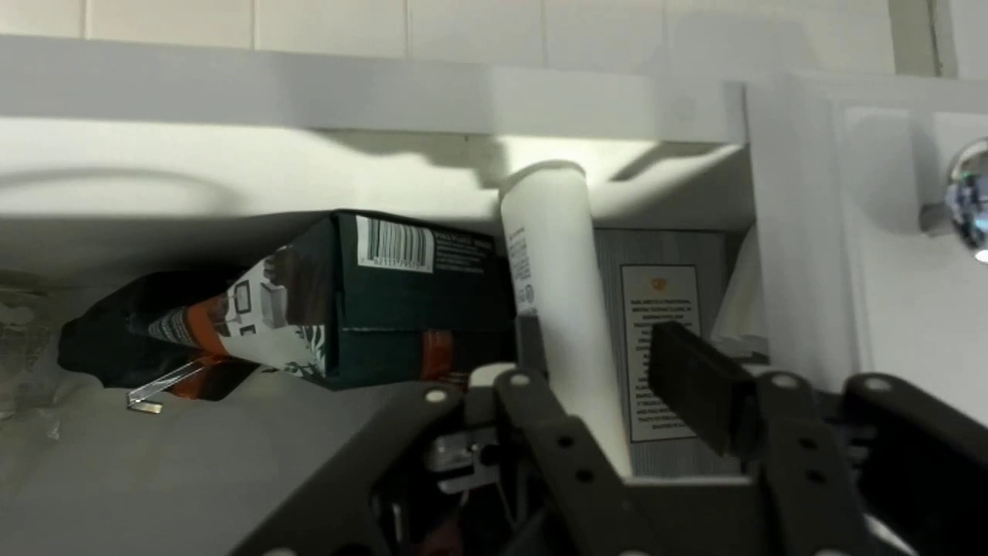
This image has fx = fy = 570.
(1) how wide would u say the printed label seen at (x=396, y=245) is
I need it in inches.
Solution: About 0.7 in, judging by the image.
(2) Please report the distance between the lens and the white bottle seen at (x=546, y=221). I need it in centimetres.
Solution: It's about 17.3 cm away.
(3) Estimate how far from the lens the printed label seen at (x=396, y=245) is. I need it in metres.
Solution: Somewhere near 0.222 m.
